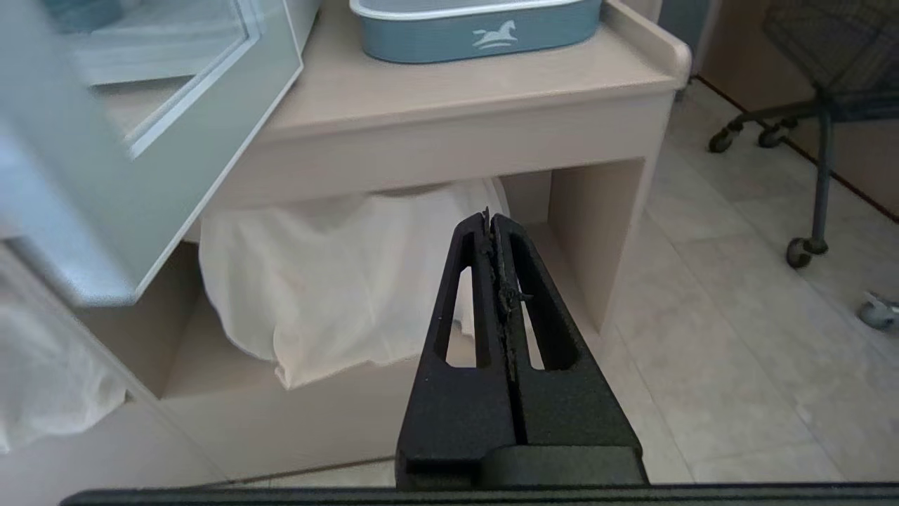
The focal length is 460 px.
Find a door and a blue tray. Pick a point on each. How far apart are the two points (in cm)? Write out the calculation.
Door: at (140, 133), depth ≈ 28.7 cm
Blue tray: at (477, 29), depth ≈ 56.3 cm
Gap across the image ≈ 30.5 cm
Depth gap = 56.3 - 28.7 = 27.6 cm
Total distance = √(gap across the image² + depth gap²) = √(30.5² + 27.6²) = 41.1 cm
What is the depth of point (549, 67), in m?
0.552
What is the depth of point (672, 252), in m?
1.513
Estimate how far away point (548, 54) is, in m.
0.581
